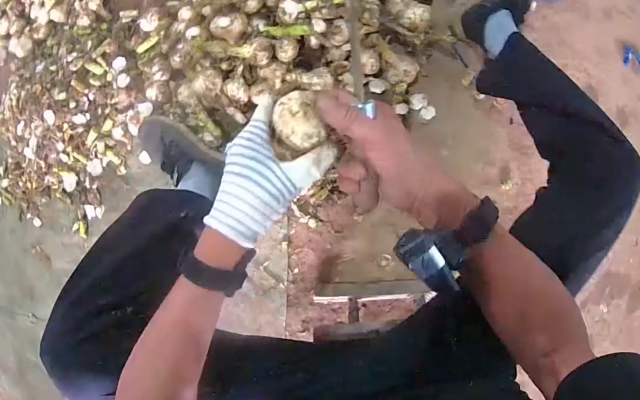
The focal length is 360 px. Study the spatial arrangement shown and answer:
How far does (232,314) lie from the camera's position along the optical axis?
73.1 centimetres

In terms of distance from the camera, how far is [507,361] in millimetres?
392

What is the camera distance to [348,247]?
717 mm

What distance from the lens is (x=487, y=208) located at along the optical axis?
1.014ft

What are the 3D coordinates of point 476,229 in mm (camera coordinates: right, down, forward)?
(142, 28, 307)

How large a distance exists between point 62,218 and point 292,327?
24.16 inches

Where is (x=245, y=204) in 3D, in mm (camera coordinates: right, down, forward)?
(-67, 4, 323)

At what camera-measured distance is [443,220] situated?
31.5cm

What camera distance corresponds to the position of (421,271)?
1.002 ft

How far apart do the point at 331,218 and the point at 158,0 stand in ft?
2.059

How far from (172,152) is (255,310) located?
0.359m

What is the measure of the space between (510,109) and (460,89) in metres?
0.130

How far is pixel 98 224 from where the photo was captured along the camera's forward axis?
72.6cm

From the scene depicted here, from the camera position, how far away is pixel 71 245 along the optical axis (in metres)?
0.738

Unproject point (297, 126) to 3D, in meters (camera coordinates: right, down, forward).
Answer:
(-0.020, -0.064, 0.313)

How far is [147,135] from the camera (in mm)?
647
